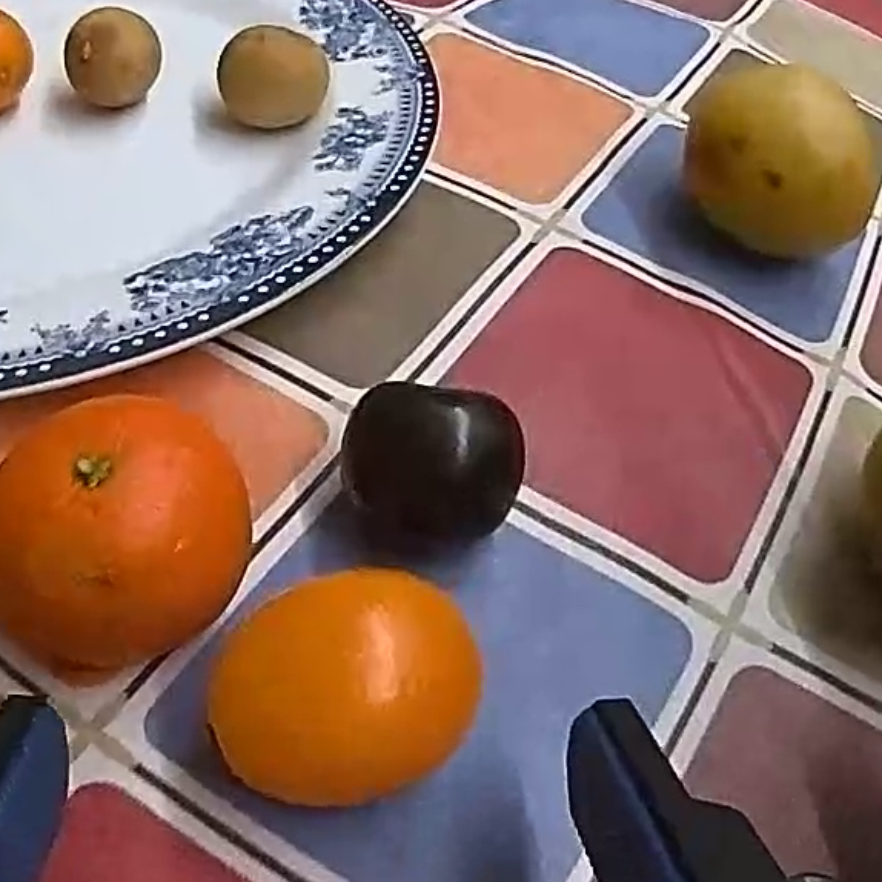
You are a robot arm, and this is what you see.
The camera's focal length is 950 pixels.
Would a gripper moving from the dark plum to the yellow pear need to go leftward in the frame?
Answer:
no
Would pulling the dark plum toward the yellow pear mean dragging it to the right in the image?
Answer:
yes
